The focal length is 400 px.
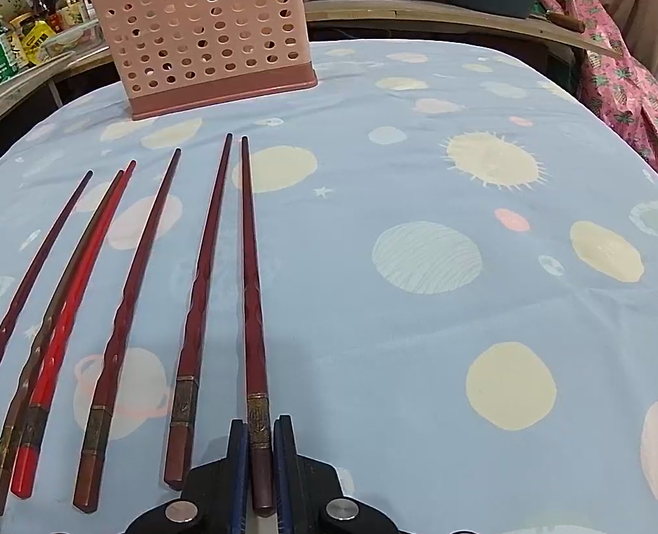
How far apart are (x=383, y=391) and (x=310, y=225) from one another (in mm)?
94

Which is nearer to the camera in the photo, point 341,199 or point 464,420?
point 464,420

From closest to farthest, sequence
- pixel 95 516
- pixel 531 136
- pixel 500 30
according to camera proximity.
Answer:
pixel 95 516 < pixel 531 136 < pixel 500 30

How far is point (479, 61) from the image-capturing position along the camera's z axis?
42.2 cm

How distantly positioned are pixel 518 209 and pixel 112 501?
0.227 m

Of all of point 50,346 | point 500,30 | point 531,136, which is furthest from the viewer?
point 500,30

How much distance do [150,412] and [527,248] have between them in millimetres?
179

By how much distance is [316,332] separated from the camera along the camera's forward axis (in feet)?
0.494

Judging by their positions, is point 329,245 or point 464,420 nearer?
point 464,420

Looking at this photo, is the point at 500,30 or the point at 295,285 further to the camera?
the point at 500,30

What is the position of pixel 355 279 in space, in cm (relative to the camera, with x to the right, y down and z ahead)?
(1.1, 0.5, 16.9)

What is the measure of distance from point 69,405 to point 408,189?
0.638 ft

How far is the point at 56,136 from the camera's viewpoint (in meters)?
0.369

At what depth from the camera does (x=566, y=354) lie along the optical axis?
136mm

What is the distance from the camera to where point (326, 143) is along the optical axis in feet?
0.842

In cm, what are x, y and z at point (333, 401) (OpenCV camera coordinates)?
(0.2, 4.4, 12.9)

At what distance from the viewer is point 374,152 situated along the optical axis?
246mm

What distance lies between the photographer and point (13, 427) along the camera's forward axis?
11.8 cm

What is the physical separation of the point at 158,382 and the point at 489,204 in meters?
0.182

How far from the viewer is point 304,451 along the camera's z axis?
11.7cm

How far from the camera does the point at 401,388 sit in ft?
0.431

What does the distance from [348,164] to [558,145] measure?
166 mm

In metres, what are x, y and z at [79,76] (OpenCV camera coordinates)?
(-0.448, -0.392, 0.602)
